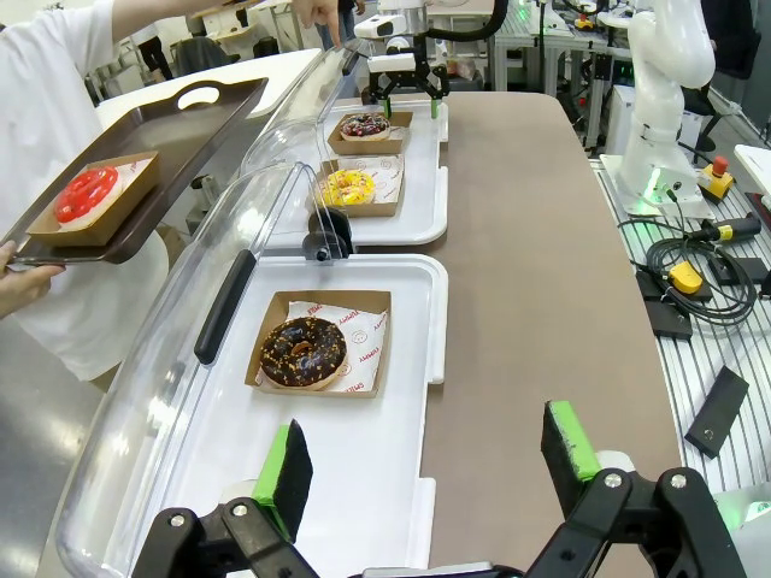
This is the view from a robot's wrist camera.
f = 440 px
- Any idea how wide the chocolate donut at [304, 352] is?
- 91 millimeters.
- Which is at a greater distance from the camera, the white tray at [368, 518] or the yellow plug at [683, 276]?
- The yellow plug.
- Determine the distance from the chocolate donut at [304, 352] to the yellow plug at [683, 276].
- 638 millimeters.
